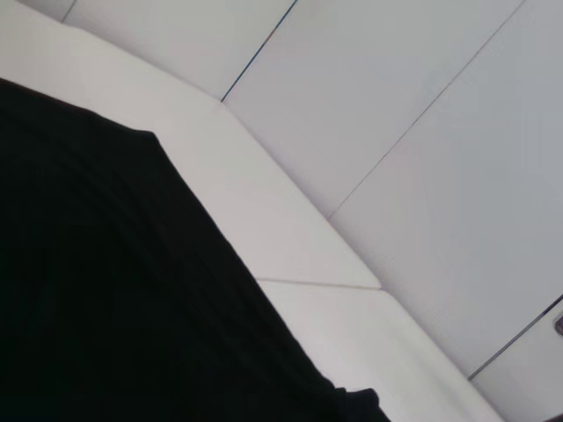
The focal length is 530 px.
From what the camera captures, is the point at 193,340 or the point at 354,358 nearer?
the point at 193,340

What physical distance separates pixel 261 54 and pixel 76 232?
77.7 centimetres

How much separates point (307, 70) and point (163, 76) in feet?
0.915

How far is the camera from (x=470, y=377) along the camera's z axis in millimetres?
838

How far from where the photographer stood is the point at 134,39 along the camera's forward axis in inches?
38.46

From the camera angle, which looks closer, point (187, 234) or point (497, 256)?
point (187, 234)

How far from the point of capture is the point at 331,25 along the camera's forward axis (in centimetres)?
103.0

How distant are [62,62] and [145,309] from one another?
1.453 feet

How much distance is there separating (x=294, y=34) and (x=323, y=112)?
18.2cm

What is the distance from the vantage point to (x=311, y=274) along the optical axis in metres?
0.745

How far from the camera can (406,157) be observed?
36.34 inches

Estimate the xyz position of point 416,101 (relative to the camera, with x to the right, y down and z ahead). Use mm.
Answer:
(241, -193, 918)

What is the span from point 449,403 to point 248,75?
753mm

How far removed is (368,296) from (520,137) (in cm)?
33.3

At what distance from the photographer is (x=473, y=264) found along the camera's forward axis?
0.847m

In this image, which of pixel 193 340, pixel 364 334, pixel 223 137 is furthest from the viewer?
pixel 223 137

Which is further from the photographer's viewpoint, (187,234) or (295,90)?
(295,90)

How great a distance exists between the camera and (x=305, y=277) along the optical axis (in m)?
0.722

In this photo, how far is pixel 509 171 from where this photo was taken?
823 millimetres

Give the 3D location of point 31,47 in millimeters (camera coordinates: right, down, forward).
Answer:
(-312, -213, 692)

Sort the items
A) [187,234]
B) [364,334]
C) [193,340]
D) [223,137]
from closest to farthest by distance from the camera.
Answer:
[193,340]
[187,234]
[364,334]
[223,137]

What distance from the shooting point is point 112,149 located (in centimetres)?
61.6

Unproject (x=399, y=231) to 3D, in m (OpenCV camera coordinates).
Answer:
(0.214, 0.030, 0.924)
